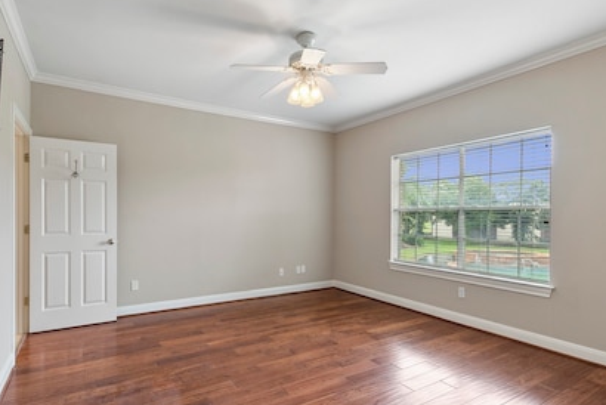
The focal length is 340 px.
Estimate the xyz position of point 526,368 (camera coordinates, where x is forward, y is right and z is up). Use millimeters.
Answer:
(2916, 1759, -1336)

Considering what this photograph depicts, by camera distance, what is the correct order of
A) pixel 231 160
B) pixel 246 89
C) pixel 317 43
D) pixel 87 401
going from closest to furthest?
pixel 87 401, pixel 317 43, pixel 246 89, pixel 231 160

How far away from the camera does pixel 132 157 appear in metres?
3.95

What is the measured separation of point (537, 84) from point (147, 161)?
417 centimetres

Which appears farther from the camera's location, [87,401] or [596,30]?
[596,30]

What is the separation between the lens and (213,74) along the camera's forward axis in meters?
3.54

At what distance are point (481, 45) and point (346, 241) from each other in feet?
10.5

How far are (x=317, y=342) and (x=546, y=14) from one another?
10.5 ft

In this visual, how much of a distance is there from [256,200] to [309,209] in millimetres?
961

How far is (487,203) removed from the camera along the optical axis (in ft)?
12.9

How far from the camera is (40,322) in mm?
3185

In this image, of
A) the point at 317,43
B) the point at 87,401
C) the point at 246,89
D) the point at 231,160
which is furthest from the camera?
the point at 231,160

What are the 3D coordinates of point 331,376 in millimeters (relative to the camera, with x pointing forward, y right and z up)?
(2627, 197, -1329)

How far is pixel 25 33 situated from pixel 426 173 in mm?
4396

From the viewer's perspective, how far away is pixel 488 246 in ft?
12.8

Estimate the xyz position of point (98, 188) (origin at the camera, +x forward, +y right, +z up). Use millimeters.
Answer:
(3589, -2285, 152)

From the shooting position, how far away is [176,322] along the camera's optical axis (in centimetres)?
368

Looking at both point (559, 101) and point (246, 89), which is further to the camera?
point (246, 89)

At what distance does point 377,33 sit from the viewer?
9.38 ft

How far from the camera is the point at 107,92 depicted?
12.4 feet

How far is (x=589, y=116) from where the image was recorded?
315 centimetres

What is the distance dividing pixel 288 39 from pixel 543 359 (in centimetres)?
344

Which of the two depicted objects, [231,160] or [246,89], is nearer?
[246,89]
